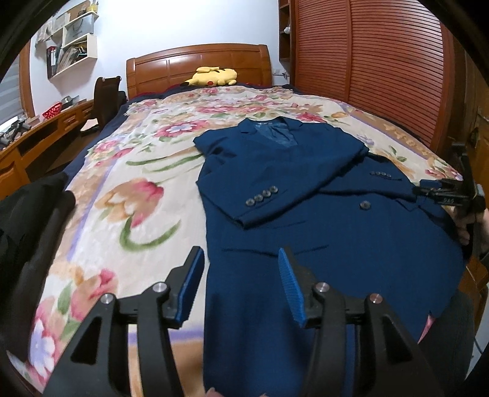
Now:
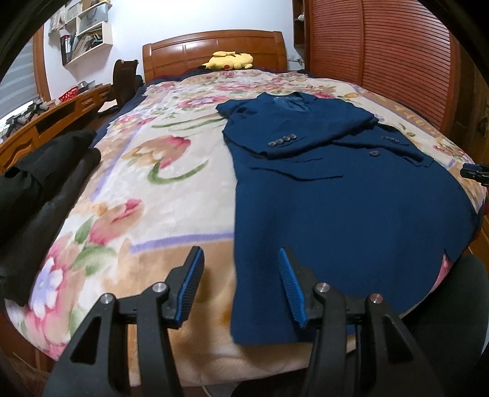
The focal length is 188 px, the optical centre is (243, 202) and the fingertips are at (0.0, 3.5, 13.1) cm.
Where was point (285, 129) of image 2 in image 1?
[266, 179]
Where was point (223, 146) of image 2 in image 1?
[198, 200]
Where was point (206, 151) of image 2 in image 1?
[180, 205]
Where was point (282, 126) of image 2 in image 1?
[263, 175]
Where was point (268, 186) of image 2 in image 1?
[242, 272]
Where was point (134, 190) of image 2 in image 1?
[106, 256]
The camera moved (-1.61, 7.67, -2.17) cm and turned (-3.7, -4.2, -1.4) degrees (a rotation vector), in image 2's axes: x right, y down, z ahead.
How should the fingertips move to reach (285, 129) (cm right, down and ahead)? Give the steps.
Same point in image 1: (266, 179)
Lens distortion: too large to triangulate
Depth by eye ≈ 31.6 cm
Right of the camera ≈ 7.6 cm
Down from the camera ≈ -13.2 cm
From the fingertips = (right, down, depth) - fingertips = (7.6, -13.2, 31.6) - (0.0, 3.5, 13.1) = (7.6, -16.7, 18.5) cm
Between the fingers? no
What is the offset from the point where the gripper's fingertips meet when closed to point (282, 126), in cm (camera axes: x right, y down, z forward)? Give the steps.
Same point in image 1: (263, 175)
Lens distortion: too large to triangulate
Depth by eye ≈ 31.9 cm
Right of the camera ≈ 7.3 cm
Down from the camera ≈ -13.9 cm
From the fingertips = (right, down, depth) - fingertips = (7.3, -13.9, 31.9) - (0.0, 3.5, 13.1) = (7.3, -17.4, 18.8) cm
Between the fingers? no
